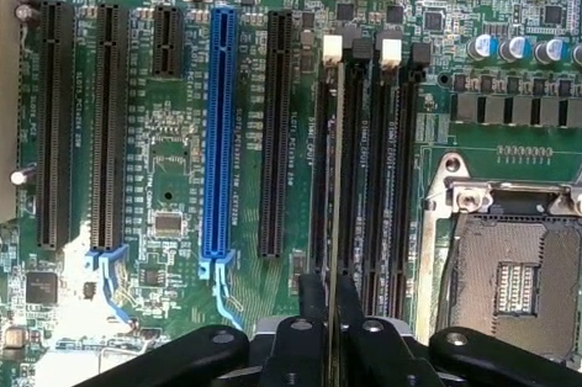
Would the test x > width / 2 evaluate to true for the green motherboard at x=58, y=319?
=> no
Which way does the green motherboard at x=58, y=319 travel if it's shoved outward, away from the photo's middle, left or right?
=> left
